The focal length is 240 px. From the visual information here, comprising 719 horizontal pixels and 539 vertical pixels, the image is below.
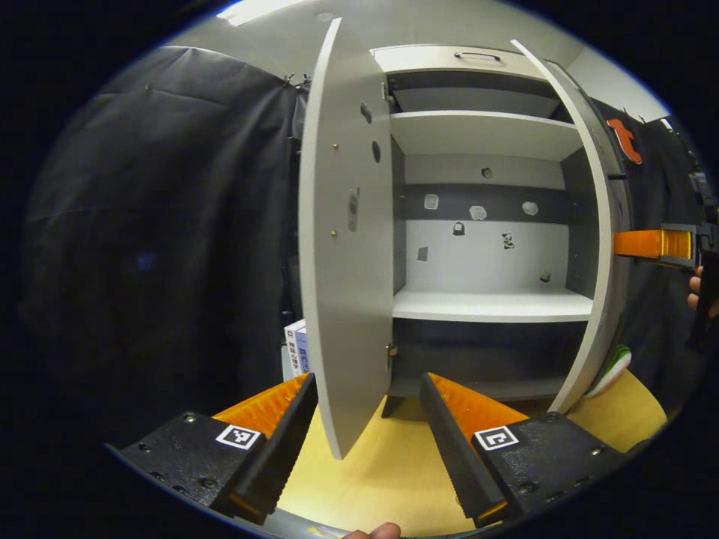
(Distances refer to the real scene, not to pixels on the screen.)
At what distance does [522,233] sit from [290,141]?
0.827 metres

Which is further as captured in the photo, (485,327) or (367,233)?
(485,327)

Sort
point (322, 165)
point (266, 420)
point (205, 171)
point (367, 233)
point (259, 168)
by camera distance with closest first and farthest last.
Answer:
point (266, 420) → point (322, 165) → point (367, 233) → point (205, 171) → point (259, 168)

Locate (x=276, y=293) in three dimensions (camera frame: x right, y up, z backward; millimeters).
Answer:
(-279, -92, -767)

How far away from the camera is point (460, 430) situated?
7.3 centimetres

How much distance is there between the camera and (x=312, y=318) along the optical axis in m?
0.186

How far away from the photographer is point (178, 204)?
1.499ft

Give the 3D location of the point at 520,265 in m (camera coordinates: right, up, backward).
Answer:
(0.451, 0.015, -0.562)

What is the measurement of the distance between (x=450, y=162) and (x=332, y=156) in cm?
53.9

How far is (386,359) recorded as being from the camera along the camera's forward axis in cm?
39.7

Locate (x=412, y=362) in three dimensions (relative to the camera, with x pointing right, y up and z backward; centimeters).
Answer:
(12.7, -25.9, -53.4)

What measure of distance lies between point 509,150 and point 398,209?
381 mm

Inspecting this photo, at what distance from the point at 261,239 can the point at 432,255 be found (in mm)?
525

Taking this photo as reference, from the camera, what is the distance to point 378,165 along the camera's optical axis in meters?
0.322

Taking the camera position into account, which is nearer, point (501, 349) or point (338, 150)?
point (338, 150)

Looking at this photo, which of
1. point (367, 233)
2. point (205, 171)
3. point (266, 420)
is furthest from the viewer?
point (205, 171)

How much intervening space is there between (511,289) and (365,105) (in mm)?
614

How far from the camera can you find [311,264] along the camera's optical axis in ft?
0.591

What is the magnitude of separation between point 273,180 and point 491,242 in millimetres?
710

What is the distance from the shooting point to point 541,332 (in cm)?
52.5

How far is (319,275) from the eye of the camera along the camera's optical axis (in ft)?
0.613

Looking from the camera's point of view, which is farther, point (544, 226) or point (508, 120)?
point (544, 226)

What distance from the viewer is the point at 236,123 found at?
54.0 centimetres
